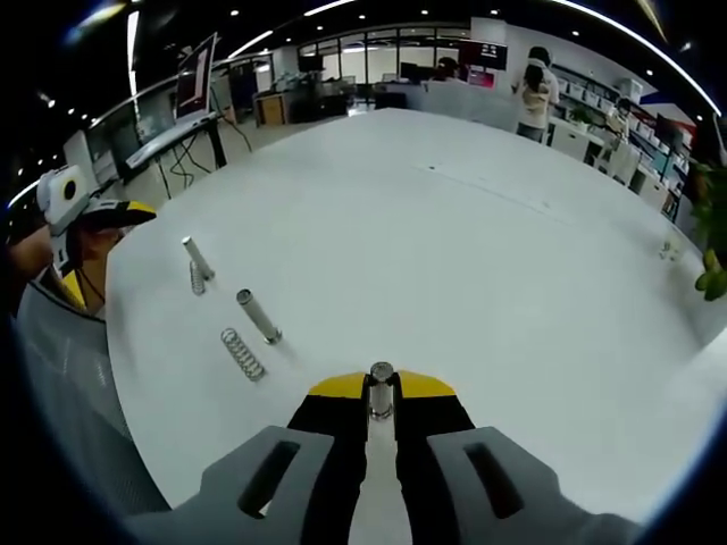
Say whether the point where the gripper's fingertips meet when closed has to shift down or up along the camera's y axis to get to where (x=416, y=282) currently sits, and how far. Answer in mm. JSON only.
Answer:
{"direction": "up", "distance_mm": 50}

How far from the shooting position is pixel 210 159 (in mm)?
2688

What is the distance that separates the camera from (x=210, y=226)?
0.31 metres

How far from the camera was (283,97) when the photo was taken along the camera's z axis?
3728mm

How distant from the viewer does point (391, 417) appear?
0.14 metres

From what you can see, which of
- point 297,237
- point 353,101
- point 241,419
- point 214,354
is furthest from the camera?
point 353,101

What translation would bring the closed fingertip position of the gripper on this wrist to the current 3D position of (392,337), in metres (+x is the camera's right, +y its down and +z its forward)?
(0.011, -0.008, 0.060)

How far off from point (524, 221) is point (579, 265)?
0.10 meters

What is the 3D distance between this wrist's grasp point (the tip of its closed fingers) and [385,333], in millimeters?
64

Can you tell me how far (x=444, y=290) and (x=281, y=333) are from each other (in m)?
0.15

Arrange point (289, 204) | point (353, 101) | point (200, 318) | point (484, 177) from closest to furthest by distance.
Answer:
point (200, 318) < point (289, 204) < point (484, 177) < point (353, 101)

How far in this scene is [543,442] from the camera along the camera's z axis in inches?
4.27

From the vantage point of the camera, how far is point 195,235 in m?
0.30

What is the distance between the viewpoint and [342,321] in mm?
196

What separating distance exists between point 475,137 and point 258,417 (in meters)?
0.79

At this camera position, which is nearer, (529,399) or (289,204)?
(529,399)

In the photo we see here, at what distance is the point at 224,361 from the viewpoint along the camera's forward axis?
167 mm

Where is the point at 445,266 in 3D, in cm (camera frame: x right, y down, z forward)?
(7.3, -0.3, 23.7)

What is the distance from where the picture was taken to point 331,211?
12.32 inches

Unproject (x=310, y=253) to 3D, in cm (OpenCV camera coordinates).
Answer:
(-6.8, -1.7, 25.7)

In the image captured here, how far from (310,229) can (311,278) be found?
0.08 m

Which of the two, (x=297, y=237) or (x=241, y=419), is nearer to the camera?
(x=241, y=419)

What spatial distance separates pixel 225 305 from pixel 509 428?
0.27 metres

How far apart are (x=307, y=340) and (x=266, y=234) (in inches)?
6.55

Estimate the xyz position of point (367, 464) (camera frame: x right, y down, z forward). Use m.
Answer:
(-0.004, 0.125, 0.117)

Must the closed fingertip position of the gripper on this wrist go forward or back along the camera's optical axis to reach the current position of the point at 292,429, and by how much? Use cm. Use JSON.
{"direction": "back", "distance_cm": 6.9}

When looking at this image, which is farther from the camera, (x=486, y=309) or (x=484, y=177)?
(x=484, y=177)
